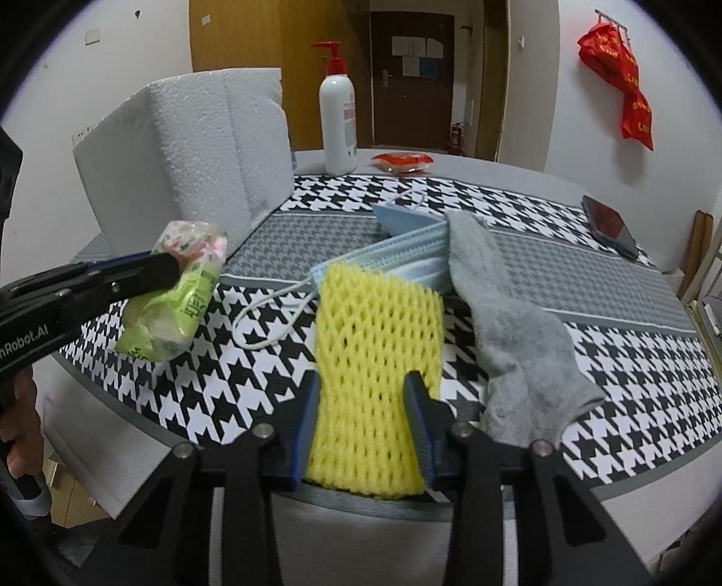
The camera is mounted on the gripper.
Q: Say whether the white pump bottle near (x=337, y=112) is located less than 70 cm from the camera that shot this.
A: Yes.
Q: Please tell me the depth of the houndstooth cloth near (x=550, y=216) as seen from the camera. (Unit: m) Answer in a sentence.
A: Along the camera's viewing axis, the houndstooth cloth near (x=550, y=216) is 0.275 m out.
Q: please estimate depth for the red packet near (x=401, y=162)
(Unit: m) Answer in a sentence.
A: From the lens, the red packet near (x=401, y=162) is about 0.330 m away.
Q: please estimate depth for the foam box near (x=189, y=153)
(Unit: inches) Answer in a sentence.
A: The foam box near (x=189, y=153) is at a depth of 5.6 in.
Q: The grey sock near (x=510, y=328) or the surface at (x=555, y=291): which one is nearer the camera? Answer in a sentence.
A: Comparing the grey sock near (x=510, y=328) and the surface at (x=555, y=291), the smaller distance from the camera belongs to the grey sock near (x=510, y=328).
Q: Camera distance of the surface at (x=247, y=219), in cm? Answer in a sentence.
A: Along the camera's viewing axis, the surface at (x=247, y=219) is 23.2 cm out.
